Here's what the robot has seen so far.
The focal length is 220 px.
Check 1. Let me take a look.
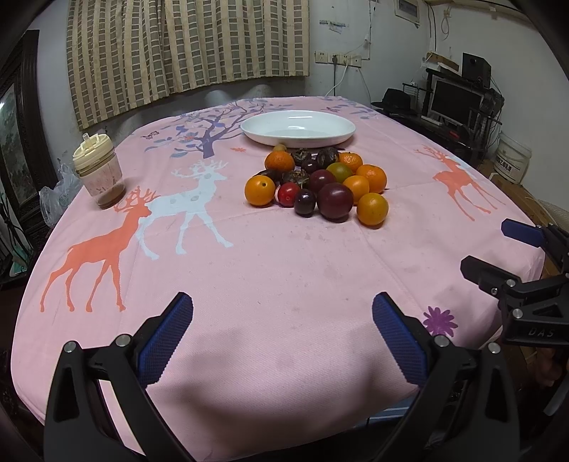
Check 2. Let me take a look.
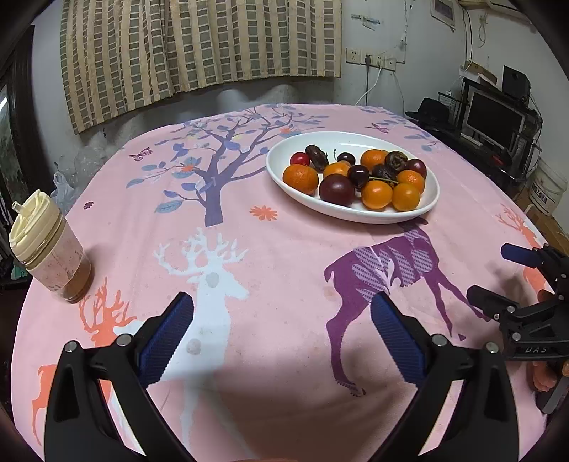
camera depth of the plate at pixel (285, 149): 339 mm
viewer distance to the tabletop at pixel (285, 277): 195 mm
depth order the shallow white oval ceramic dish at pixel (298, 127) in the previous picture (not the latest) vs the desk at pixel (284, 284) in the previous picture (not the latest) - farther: the shallow white oval ceramic dish
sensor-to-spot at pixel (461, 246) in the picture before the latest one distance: 197 mm
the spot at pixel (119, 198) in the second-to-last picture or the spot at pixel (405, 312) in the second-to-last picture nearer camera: the spot at pixel (405, 312) in the second-to-last picture
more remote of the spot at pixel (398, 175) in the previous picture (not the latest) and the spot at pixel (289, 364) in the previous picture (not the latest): the spot at pixel (398, 175) in the previous picture (not the latest)
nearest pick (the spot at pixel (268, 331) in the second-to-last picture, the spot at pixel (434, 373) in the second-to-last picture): the spot at pixel (434, 373) in the second-to-last picture
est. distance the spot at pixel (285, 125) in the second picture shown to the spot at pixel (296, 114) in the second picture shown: 128 mm
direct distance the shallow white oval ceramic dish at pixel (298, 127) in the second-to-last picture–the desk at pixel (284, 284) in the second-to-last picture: 441 mm
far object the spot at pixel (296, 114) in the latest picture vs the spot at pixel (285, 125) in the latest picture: the spot at pixel (296, 114) in the latest picture
